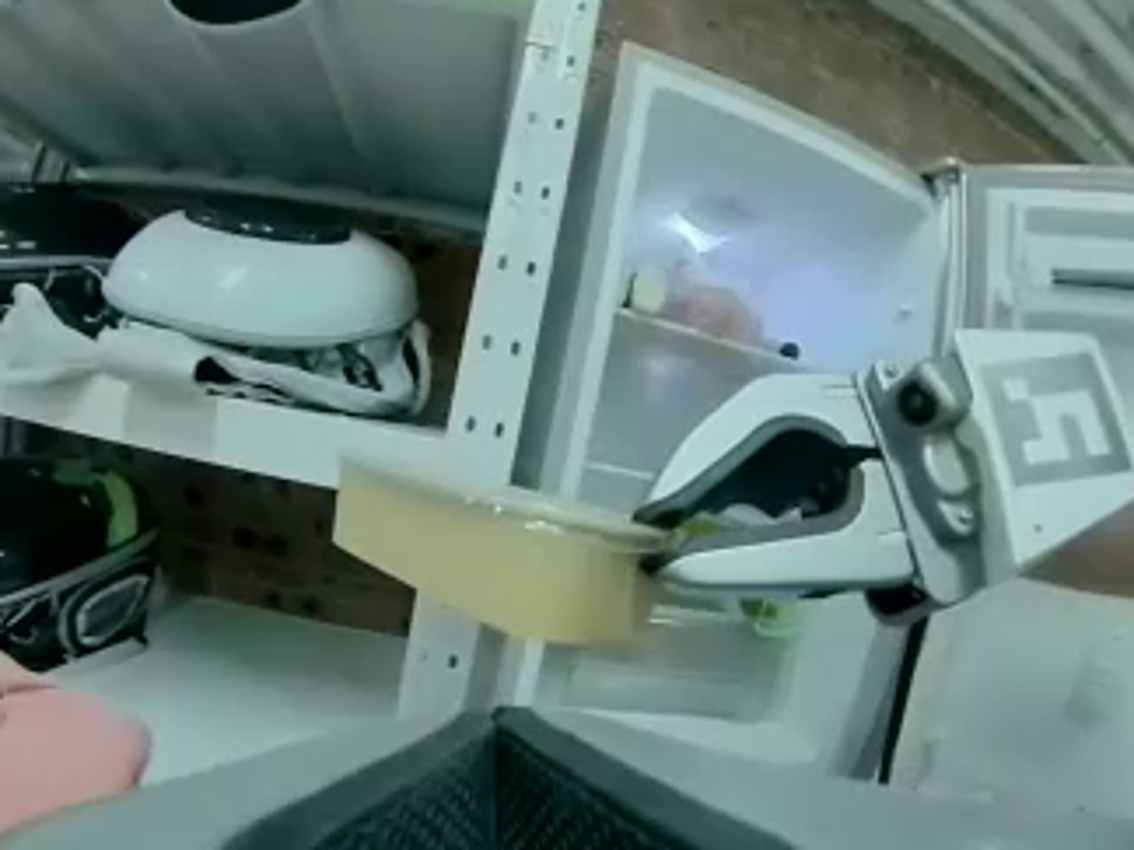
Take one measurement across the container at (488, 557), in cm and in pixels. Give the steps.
Real span ≈ 4.8 cm
Opposite edges: (476, 621), (508, 495)
Span in pixels = √((508 - 476)² + (621 - 495)²) = 130 px
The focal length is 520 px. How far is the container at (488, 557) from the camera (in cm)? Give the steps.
Depth = focal length · real span / span in pixels = 520 · 4.8 / 130 = 19.2 cm
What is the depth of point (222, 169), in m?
0.873
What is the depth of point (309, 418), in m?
0.375
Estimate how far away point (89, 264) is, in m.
0.519
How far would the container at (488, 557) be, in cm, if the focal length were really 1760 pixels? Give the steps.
Depth = focal length · real span / span in pixels = 1760 · 4.8 / 130 = 65.0 cm
